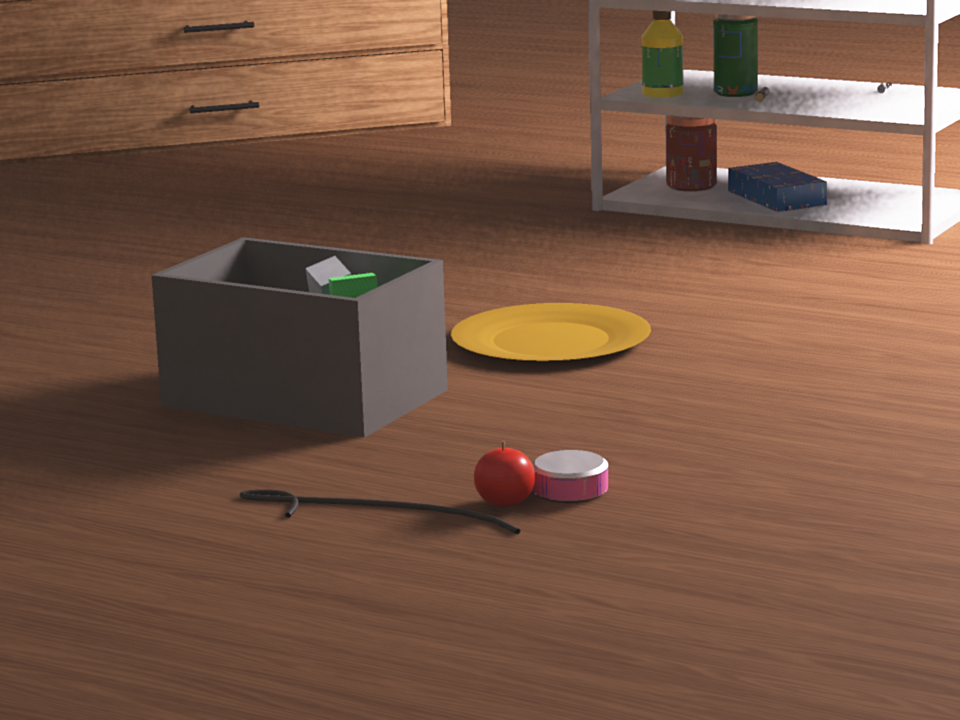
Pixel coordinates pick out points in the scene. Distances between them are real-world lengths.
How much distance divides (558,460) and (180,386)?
22.33 inches

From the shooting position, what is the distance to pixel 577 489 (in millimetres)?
2685

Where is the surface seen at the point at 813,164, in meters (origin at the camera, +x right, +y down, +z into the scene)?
(0.577, -0.338, 4.236)

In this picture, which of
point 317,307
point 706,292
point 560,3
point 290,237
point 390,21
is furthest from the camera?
point 560,3

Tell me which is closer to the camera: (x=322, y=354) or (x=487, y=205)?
(x=322, y=354)

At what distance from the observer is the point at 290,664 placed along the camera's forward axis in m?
2.308

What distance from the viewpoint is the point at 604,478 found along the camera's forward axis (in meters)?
2.706

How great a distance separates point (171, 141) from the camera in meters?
4.503

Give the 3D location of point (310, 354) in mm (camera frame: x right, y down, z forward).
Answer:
(-203, -7, 2934)

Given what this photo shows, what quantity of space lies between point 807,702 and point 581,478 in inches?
21.71

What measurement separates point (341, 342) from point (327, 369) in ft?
0.139

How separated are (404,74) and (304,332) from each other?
1731 mm

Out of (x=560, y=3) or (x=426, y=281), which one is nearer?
(x=426, y=281)

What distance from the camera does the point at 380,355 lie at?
293.9cm

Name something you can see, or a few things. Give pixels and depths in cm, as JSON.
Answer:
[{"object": "can", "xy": [570, 476], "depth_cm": 268.2}]

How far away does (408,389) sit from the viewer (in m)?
3.007

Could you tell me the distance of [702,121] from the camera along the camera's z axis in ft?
13.015

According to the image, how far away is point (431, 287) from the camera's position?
302.7 centimetres
